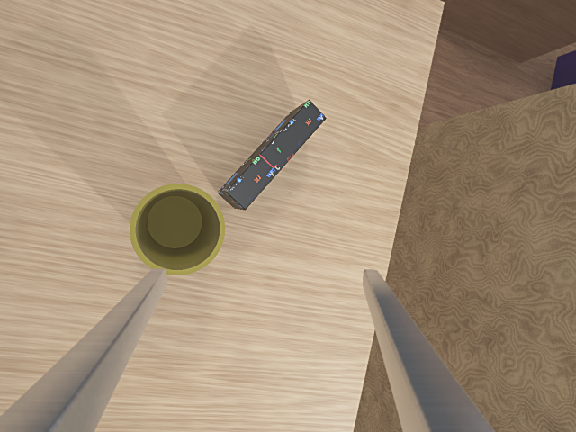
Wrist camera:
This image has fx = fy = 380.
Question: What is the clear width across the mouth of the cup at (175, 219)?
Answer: 0.057 meters

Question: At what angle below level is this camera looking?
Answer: 72°

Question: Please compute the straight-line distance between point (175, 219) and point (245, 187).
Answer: 0.078 meters

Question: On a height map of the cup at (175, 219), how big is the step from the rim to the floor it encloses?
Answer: 0.084 meters

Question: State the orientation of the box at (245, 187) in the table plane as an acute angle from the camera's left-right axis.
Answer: 48°

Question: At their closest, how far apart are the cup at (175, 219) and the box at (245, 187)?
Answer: 0.015 meters

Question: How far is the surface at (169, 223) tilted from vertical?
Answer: 90°

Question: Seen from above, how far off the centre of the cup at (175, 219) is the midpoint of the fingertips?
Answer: 0.024 meters

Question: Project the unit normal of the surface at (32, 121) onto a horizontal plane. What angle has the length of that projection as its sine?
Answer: 0°

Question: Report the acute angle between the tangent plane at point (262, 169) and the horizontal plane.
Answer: 0°

